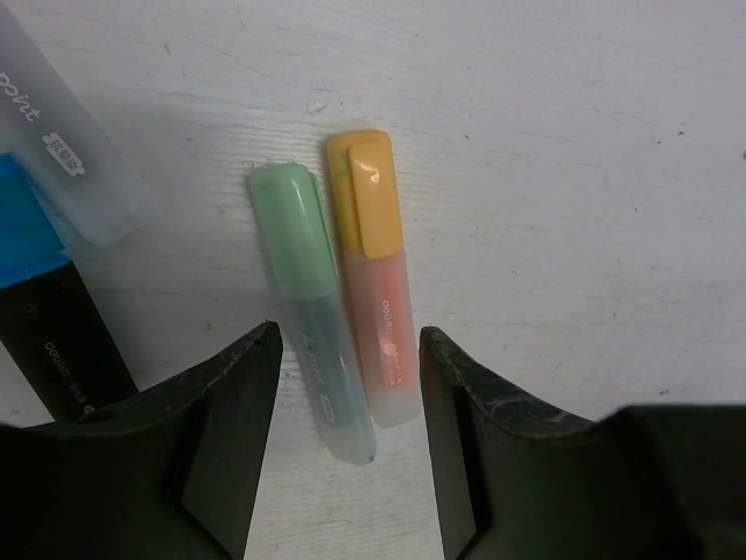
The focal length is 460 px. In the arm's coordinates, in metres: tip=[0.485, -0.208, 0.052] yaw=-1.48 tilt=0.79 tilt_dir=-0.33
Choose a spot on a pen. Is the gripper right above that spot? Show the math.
Pen: at (286, 197)
Going straight down, the gripper lands at: (326, 318)
Offset right in the image ≈ -0.015 m
Offset up in the image ≈ 0.045 m
Image right, in the arm's axes = (cos(yaw), sin(yaw)) = (cos(-1.48), sin(-1.48)) = (0.091, -0.996)
Image up, in the arm's axes = (-sin(yaw), cos(yaw)) = (0.996, 0.091)
Move = offset right × image right + offset up × image up = -0.015 × (0.091, -0.996) + 0.045 × (0.996, 0.091) = (0.043, 0.019) m
Goal = tip + move = (0.485, -0.208) + (0.043, 0.019) = (0.528, -0.189) m
Distance to move = √(0.043² + 0.019²) = 0.047 m
Lined up (within 0.02 m)? 0.047 ≥ 0.02, so no
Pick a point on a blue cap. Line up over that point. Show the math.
Blue cap: at (32, 247)
Going straight down, the gripper lands at: (326, 318)
Offset right in the image ≈ -0.090 m
Offset up in the image ≈ 0.030 m
Image right, in the arm's axes = (cos(yaw), sin(yaw)) = (cos(-1.48), sin(-1.48)) = (0.091, -0.996)
Image up, in the arm's axes = (-sin(yaw), cos(yaw)) = (0.996, 0.091)
Move = offset right × image right + offset up × image up = -0.090 × (0.091, -0.996) + 0.030 × (0.996, 0.091) = (0.022, 0.092) m
Goal = tip + move = (0.485, -0.208) + (0.022, 0.092) = (0.507, -0.116) m
Distance to move = √(0.022² + 0.092²) = 0.095 m
Lined up before the move (within 0.02 m)? 0.095 ≥ 0.02, so no
